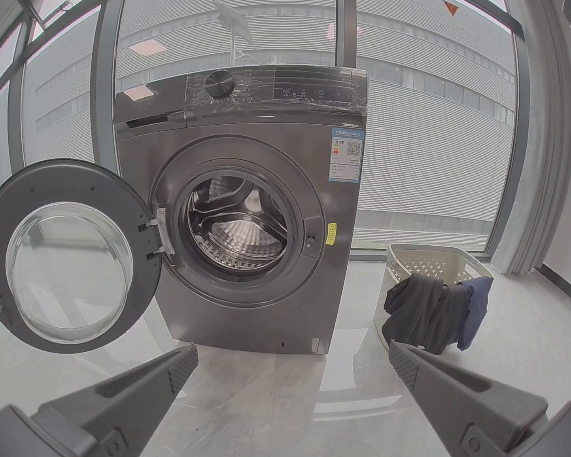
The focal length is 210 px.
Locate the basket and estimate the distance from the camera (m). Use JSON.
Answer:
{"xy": [435, 264], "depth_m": 0.749}

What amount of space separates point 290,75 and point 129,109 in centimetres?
37.3

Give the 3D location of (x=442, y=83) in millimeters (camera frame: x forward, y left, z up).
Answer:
(938, -972, 933)

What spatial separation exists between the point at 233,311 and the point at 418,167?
1.33 meters

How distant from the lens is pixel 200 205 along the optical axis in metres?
0.78

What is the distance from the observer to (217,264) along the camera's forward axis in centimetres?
60.4

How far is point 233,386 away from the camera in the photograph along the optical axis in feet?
1.75

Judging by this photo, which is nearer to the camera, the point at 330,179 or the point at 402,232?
the point at 330,179

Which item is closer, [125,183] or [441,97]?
[125,183]

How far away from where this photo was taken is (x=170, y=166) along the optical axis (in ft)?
1.44

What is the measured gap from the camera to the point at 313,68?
1.143 feet

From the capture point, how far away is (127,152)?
0.42 m

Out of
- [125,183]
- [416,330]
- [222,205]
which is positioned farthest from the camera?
[222,205]

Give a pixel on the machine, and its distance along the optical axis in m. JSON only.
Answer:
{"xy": [249, 210], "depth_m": 0.758}

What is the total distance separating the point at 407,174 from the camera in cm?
117.6

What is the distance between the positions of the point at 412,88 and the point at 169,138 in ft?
4.35

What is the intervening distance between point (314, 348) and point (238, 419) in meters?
0.33

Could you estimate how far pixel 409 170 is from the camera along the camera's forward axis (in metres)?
1.17

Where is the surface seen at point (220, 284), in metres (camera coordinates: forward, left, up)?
(0.551, 0.184, -0.156)
